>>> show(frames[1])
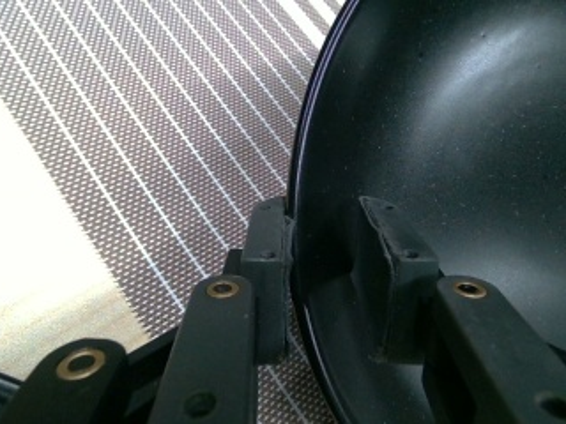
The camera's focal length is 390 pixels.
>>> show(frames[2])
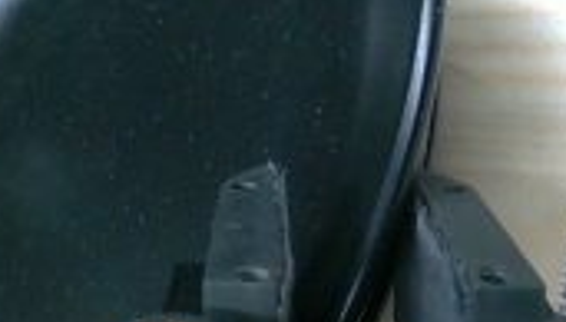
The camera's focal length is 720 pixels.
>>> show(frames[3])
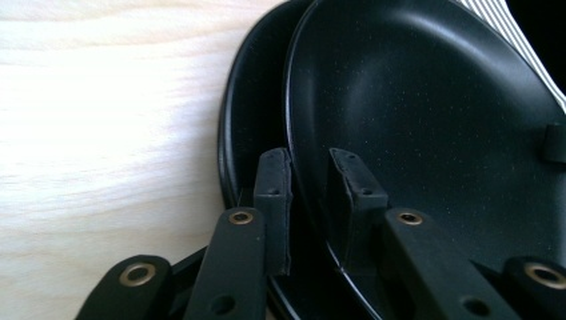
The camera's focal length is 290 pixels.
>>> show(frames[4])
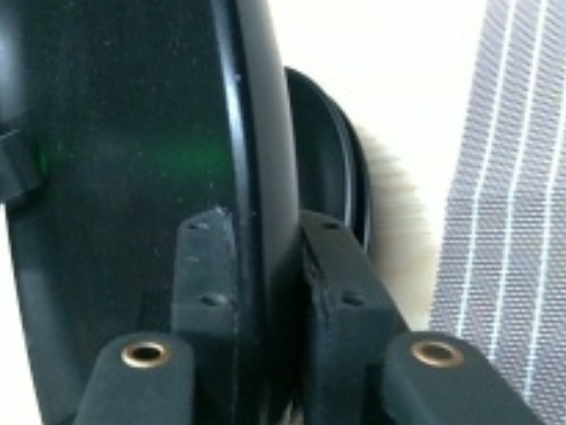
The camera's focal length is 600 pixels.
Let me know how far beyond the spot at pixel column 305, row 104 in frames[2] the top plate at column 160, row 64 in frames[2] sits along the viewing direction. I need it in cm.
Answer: approx. 4.5 cm
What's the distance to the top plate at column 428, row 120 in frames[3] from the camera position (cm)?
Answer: approx. 19.6 cm
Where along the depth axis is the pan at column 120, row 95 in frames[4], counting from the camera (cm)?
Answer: approx. 18.0 cm
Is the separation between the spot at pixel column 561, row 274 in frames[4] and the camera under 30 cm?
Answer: yes
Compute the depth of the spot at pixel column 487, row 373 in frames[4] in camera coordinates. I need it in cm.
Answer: approx. 6.9 cm
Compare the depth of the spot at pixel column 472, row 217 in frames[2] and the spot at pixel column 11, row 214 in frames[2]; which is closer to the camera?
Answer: the spot at pixel column 472, row 217 in frames[2]
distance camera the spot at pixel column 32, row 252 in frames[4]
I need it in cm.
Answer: approx. 24.9 cm
